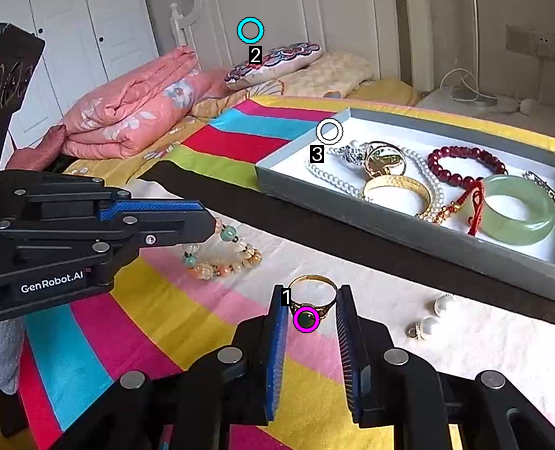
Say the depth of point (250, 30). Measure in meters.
approximately 1.325 m
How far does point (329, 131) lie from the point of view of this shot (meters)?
approximately 0.364 m
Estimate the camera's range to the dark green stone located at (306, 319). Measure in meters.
approximately 0.128 m
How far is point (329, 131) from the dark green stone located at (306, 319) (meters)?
approximately 0.284 m
